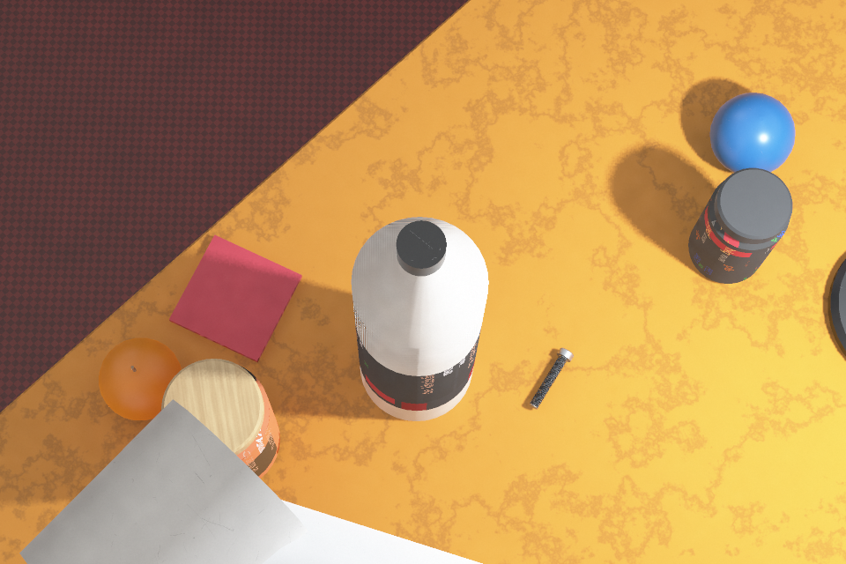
How far into the scene is the jar @ (740,226), counting from the camera?
a. 1.78 m
b. 1.15 m
c. 2.75 m
Answer: b. 1.15 m
Camera-to-ball @ (753,133) range?
a. 2.27 m
b. 1.22 m
Answer: b. 1.22 m
Say which is more distant from the camera: point (95,538) or the tile @ (235,298).
a. point (95,538)
b. the tile @ (235,298)
Answer: b. the tile @ (235,298)
What distance separates the bolt @ (551,376) from the camera?
a. 1.22 m
b. 0.68 m
Answer: a. 1.22 m
How far apart are point (766,218) and the ball @ (753,133) in real space, point to point?
a. 0.10 m
b. 0.14 m
Answer: a. 0.10 m
Could you estimate how far point (333,440) is from the camera?
a. 1.21 m
b. 0.26 m
c. 0.56 m
Answer: a. 1.21 m
